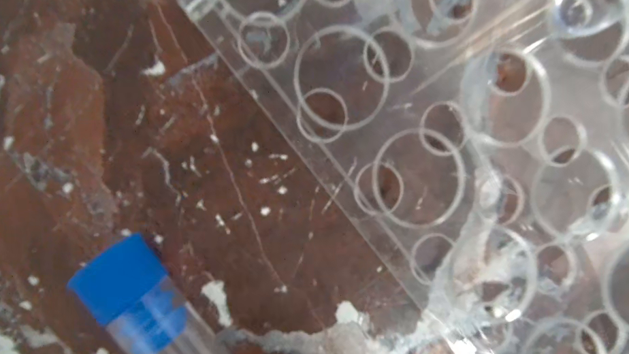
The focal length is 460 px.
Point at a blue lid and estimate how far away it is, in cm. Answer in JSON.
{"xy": [125, 272], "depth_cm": 9.4}
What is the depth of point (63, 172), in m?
0.099
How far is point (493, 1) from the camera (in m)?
0.105
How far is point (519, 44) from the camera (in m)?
0.106
